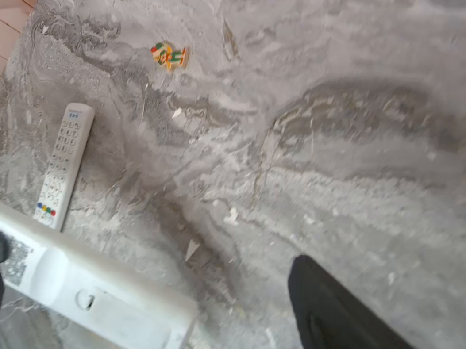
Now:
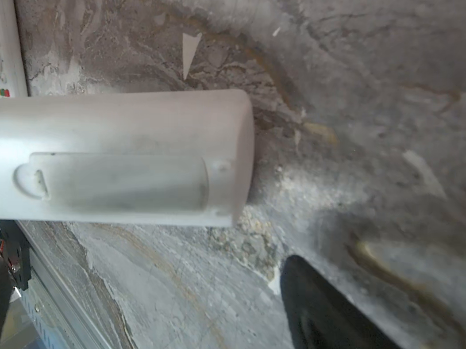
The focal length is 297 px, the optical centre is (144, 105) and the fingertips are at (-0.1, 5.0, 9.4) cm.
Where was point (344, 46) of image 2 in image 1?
[253, 279]
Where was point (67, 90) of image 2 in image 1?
[102, 231]
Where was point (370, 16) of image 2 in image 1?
[261, 271]
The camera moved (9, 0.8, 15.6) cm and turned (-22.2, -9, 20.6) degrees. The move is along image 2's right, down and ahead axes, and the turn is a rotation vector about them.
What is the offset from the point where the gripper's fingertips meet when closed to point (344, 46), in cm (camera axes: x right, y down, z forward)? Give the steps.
In image 1: (253, 279)
Lens distortion: small, but non-square pixels can throw off triangulation
Depth ≈ 8.6 cm
Right of the camera = (x - centre x) · depth / focal length = (344 - 144) · 8.6 / 297 = 5.8 cm
Down from the camera = (y - centre y) · depth / focal length = (46 - 105) · 8.6 / 297 = -1.7 cm
From the fingertips = (right, down, depth) - fingertips = (5.8, -1.7, 8.6) - (-0.1, 5.0, 9.4) = (5.9, -6.7, -0.8) cm
If I closed now, would that point be between the fingertips? no
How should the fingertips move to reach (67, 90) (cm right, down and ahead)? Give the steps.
In image 1: (102, 231)
Lens distortion: small
With the camera's turn undone = (102, 231) rotated by (22.2, 9, -20.6) degrees = (173, 109)
Parallax in x = 173 - 67 = 106 px
Pixels from centre = 173 - 144 = 29 px
Depth = (focal length · move right - pixels from centre · move ahead) / parallax = (297 · 9 - 29 · 15.6) / 106 = (2673 - 452.4) / 106 = 2220.6 / 106 = 20.9 cm
Right of the camera = (x - centre x) · depth / focal length = (67 - 144) · 20.9 / 297 = -5.4 cm
Down from the camera = (y - centre y) · depth / focal length = (90 - 105) · 20.9 / 297 = -1.1 cm
From the fingertips = (right, down, depth) - fingertips = (-5.4, -1.1, 20.9) - (-0.1, 5.0, 9.4) = (-5.3, -6.1, 11.5) cm
If I closed now, would that point be between the fingertips? no
